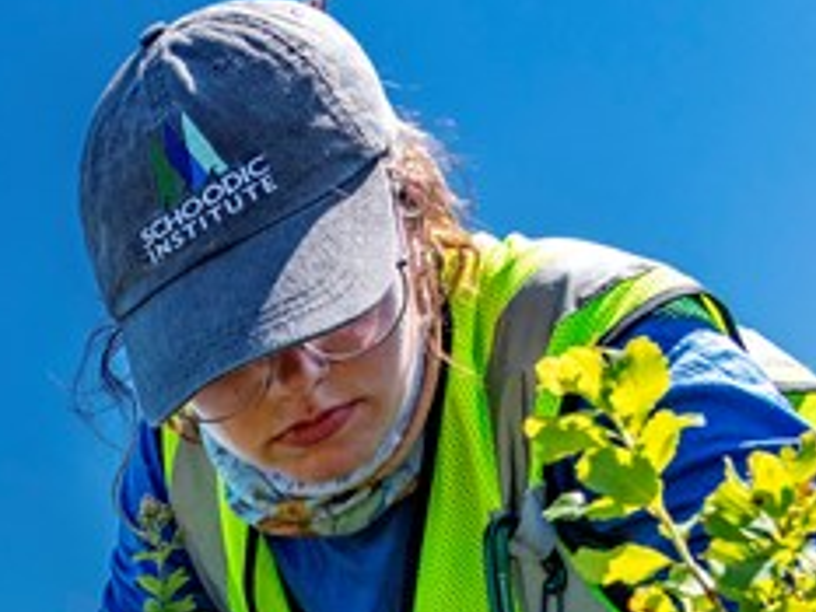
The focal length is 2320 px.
Does the width of the gray baseball cap at pixel (236, 190) exceed 0.1 meters? (yes/no) Answer: yes
Quick one: depth of the gray baseball cap at pixel (236, 190)? Answer: about 1.40 meters
